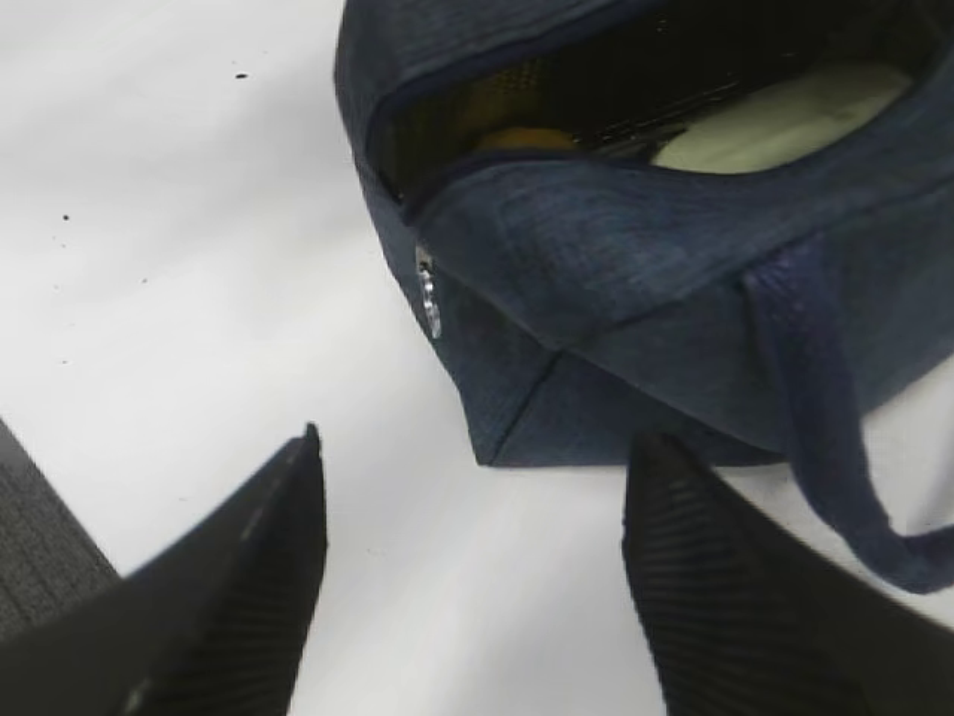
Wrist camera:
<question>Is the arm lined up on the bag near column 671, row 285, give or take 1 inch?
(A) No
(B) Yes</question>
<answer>(A)</answer>
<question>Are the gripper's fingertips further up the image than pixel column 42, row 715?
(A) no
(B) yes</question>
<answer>(B)</answer>
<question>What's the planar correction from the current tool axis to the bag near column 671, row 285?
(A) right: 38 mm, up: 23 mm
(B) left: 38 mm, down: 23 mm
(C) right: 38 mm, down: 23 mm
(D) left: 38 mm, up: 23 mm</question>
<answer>(A)</answer>
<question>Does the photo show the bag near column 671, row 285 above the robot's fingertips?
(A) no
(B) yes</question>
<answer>(B)</answer>
